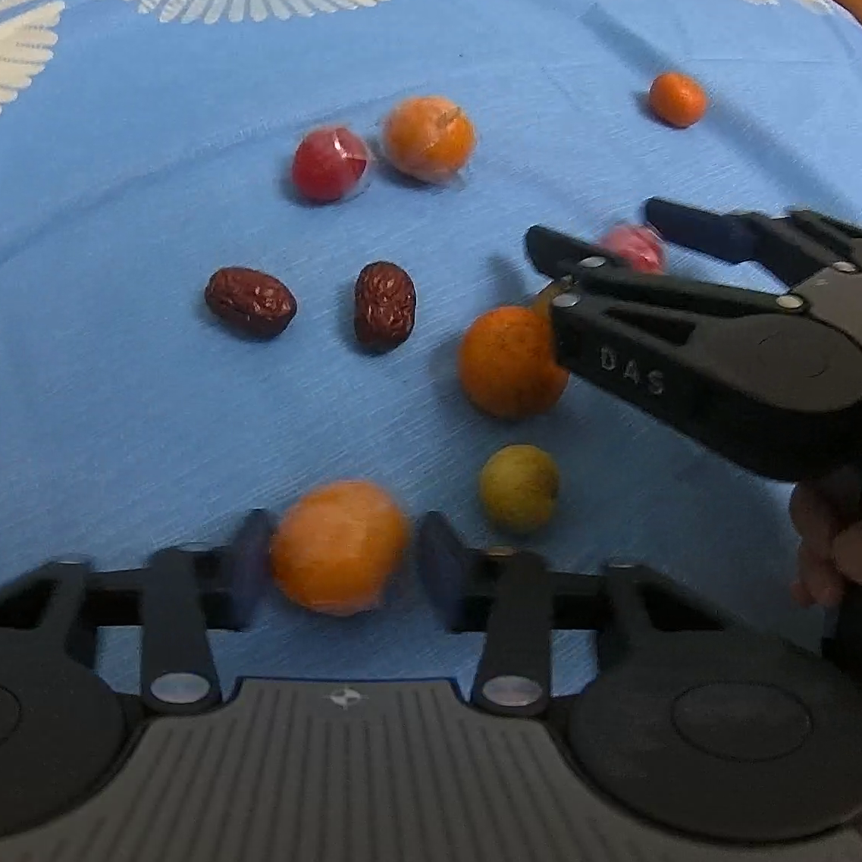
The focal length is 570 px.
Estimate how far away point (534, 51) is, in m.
0.294
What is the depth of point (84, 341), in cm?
19.1
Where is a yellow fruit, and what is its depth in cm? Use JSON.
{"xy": [518, 488], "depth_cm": 15.5}
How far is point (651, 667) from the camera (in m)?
0.059
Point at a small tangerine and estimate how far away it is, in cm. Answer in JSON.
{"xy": [678, 99], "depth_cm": 26.0}
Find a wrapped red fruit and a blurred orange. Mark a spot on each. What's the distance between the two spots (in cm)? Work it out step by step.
Wrapped red fruit: pixel (329, 166), depth ≈ 21.3 cm
Blurred orange: pixel (340, 546), depth ≈ 13.2 cm
Gap across the image ≈ 12.6 cm
Depth gap = 21.3 − 13.2 = 8.1 cm
Total distance = √(gap across the image² + depth gap²) = √(12.6² + 8.1²) = 15.0 cm
